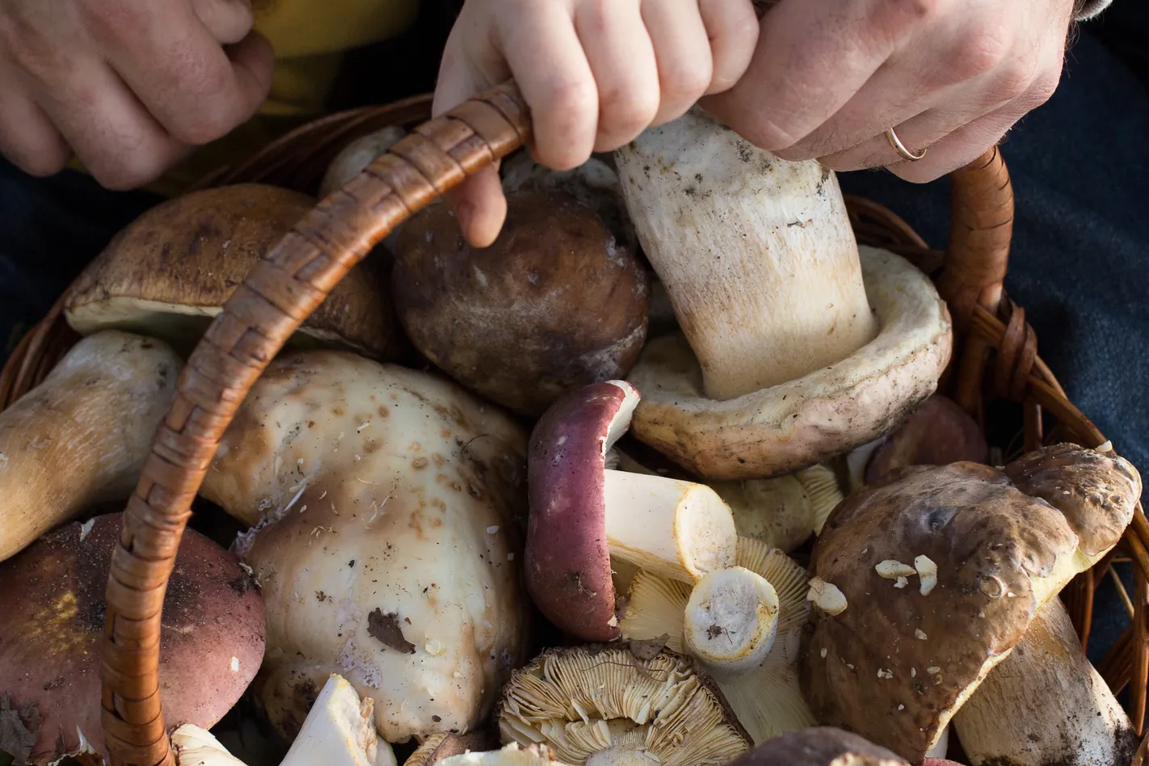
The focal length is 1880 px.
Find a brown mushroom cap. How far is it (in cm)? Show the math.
Pixel: (950, 585)
Edge pixels: (811, 703), (1100, 452)
Size in the image = √((1100 − 811)² + (703 − 452)²) = 383 px
True size ≈ 8.9 cm
Distance = focal length × true size / size in the image = 1880 × 8.9 / 383 = 43.7 cm
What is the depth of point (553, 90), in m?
0.388
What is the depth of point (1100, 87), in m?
0.585
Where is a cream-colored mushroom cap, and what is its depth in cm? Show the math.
Pixel: (212, 267)
Edge pixels: (91, 264), (386, 289)
Size in the image = √((386 − 91)² + (289 − 264)²) = 296 px
True size ≈ 7.8 cm
Distance = focal length × true size / size in the image = 1880 × 7.8 / 296 = 49.5 cm
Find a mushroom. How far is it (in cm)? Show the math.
Pixel: (380, 537)
Edge pixels: (317, 351), (439, 730)
Size in the image = √((439 − 317)² + (730 − 351)²) = 398 px
True size ≈ 10.2 cm
Distance = focal length × true size / size in the image = 1880 × 10.2 / 398 = 48.2 cm
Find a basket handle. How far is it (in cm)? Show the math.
Pixel: (282, 318)
Edge pixels: (108, 585), (995, 151)
Size in the image = √((995 − 108)² + (585 − 151)²) = 987 px
True size ≈ 20.5 cm
Distance = focal length × true size / size in the image = 1880 × 20.5 / 987 = 39.0 cm
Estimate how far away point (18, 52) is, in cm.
50.0
